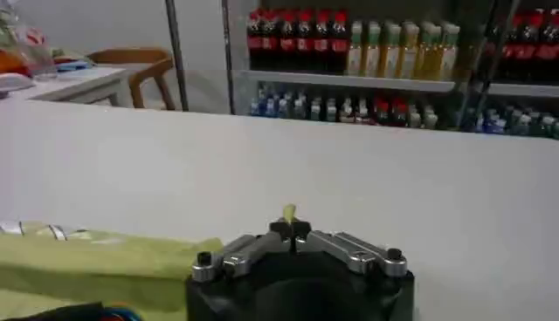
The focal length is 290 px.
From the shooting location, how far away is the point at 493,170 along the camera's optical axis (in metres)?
0.429

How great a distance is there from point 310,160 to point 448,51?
1.004 meters

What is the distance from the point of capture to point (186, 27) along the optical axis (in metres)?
1.847

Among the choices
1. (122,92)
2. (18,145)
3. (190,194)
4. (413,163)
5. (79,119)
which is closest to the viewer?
(190,194)

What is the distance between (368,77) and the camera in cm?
121.3

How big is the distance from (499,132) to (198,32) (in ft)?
5.719

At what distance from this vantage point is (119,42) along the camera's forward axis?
2.004 metres

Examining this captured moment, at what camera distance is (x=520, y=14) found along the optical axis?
1.079 m

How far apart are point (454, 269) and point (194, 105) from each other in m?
2.073

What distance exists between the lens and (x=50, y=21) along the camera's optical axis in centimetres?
204.6

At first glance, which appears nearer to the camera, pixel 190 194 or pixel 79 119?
pixel 190 194

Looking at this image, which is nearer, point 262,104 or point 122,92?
point 122,92

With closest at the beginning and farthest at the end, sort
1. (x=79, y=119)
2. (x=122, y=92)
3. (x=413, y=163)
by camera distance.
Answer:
(x=413, y=163), (x=79, y=119), (x=122, y=92)

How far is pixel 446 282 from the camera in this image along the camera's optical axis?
25.7 cm

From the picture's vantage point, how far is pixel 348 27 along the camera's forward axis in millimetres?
1198

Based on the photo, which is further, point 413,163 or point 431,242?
point 413,163

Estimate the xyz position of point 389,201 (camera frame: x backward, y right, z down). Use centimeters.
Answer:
(-36.3, 13.4, 4.4)

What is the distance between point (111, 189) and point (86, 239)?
0.096 metres

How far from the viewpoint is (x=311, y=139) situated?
52.3 cm

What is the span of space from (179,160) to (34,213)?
0.186 meters

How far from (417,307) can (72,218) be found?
373mm

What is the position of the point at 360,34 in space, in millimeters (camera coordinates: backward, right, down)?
(-1167, 314, -534)

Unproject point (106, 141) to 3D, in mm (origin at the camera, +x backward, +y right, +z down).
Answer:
(-515, -317, -44)
